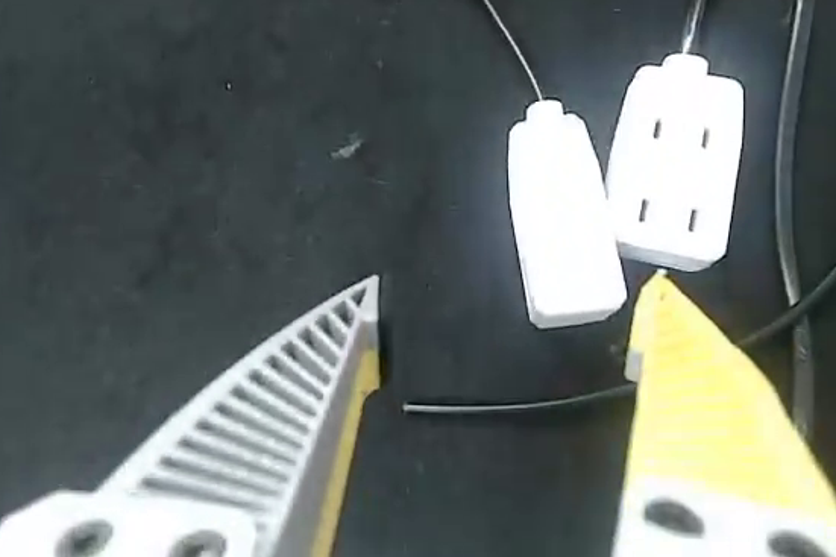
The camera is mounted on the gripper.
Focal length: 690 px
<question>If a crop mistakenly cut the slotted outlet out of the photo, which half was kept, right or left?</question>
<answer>left</answer>
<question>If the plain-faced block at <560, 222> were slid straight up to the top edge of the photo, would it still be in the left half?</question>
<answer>no</answer>
